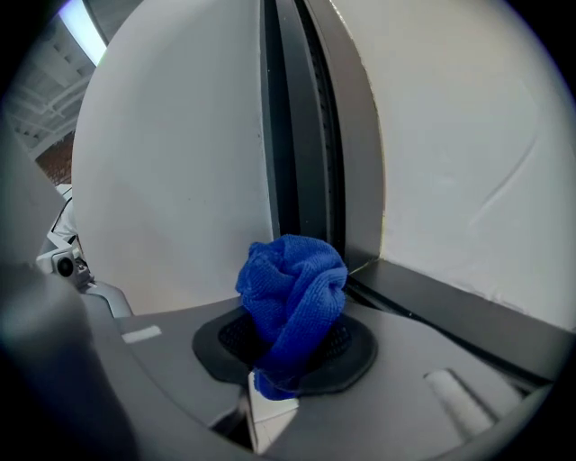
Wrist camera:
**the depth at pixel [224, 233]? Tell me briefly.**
17.0 centimetres, roughly.

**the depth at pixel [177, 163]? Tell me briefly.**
13.1 centimetres, roughly.

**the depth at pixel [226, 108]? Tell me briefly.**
13.6 centimetres, roughly.

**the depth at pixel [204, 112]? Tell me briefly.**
12.8 centimetres, roughly.

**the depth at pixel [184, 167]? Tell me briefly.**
13.6 centimetres, roughly.

